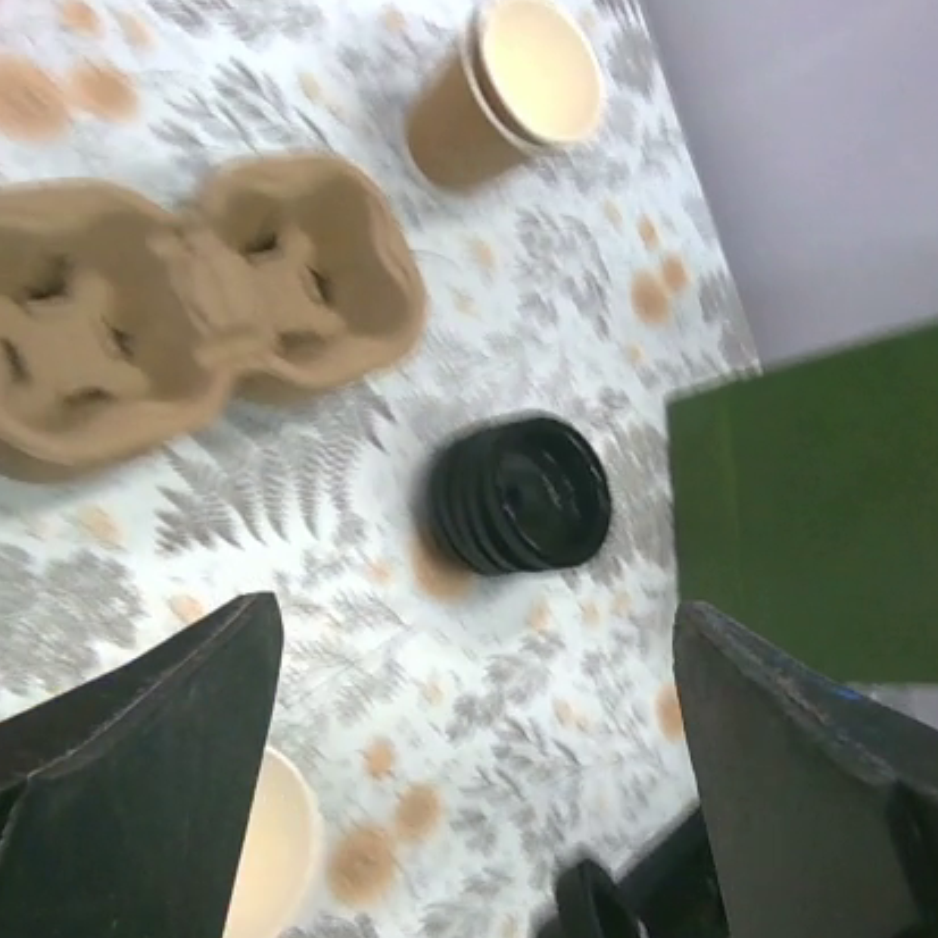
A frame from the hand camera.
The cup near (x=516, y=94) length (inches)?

About 4.4 in

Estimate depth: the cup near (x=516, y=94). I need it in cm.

About 46.8 cm

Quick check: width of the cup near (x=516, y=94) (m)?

About 0.076 m

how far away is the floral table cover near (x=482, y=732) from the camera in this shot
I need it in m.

About 0.524 m

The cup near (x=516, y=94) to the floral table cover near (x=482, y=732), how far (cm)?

About 35.5 cm

